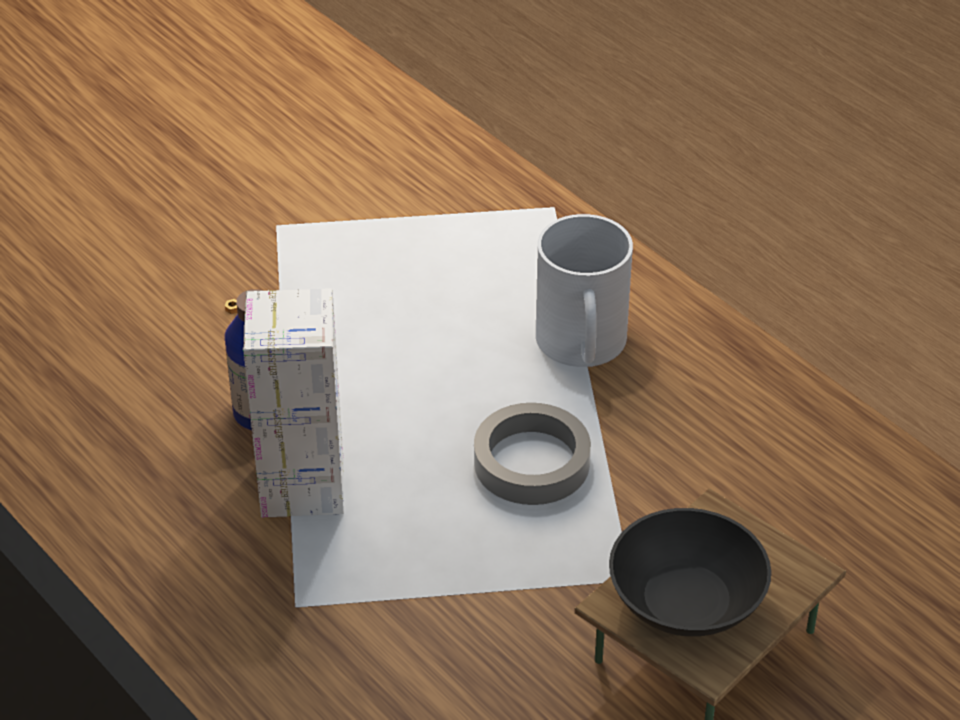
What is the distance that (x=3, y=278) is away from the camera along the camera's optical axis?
200.3cm

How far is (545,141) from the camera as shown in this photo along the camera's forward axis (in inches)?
127.90

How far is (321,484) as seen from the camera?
1748 mm

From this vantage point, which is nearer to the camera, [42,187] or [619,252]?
[619,252]

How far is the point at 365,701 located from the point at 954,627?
0.482 m

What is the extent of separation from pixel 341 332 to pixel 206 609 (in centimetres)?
35.0

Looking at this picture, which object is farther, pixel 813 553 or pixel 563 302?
pixel 563 302

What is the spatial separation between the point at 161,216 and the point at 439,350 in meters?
0.344

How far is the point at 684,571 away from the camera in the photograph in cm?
163.1

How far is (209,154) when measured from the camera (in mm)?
2147

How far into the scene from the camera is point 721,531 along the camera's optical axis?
163.0 centimetres

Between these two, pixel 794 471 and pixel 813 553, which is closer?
pixel 813 553

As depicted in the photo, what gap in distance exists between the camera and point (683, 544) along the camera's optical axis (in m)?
1.638

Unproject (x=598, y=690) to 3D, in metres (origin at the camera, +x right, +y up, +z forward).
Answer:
(0.094, -0.261, 1.638)

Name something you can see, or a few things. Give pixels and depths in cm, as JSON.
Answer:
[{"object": "bowl", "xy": [689, 571], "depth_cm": 163.1}, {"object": "box", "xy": [294, 401], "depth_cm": 168.1}]

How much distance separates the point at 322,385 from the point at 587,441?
0.866ft

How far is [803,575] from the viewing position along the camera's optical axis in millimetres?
1633

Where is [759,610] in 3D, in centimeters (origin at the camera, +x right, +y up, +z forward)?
(21.7, -19.4, 160.7)
